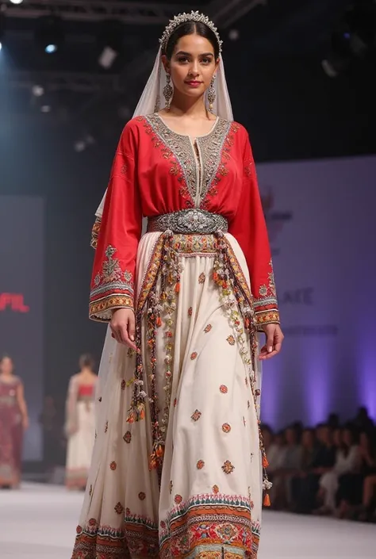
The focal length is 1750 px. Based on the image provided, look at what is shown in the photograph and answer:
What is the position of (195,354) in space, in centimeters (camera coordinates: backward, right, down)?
(-463, 2, 20)

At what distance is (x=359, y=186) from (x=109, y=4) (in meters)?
2.64

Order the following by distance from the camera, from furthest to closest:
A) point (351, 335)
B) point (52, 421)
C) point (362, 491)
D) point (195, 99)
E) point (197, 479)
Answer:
1. point (52, 421)
2. point (351, 335)
3. point (362, 491)
4. point (195, 99)
5. point (197, 479)

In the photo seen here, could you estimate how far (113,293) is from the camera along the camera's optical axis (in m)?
4.85

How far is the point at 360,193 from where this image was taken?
13808 mm

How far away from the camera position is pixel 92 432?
17.7m

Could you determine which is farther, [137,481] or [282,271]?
[282,271]

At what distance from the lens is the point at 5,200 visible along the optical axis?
20.2 meters

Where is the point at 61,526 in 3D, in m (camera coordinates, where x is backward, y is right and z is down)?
(-9.04, -0.65, 1.27)

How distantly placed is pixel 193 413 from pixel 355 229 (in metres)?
9.50

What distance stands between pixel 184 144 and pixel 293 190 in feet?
31.5

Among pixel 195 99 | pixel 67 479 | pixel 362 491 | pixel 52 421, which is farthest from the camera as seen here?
pixel 52 421

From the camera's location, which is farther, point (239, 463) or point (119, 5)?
point (119, 5)

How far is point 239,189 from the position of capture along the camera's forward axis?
5.11 meters

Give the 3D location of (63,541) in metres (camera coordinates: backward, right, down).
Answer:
(-7.46, -0.53, 1.12)

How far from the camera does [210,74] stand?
5.08 m

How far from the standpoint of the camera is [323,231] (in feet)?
47.1

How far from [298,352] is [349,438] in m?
3.25

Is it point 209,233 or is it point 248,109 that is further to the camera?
point 248,109

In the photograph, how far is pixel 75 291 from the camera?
21324mm

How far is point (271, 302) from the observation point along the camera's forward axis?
16.6 feet

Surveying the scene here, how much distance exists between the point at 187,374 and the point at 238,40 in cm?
1089

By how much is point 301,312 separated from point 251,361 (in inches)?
381
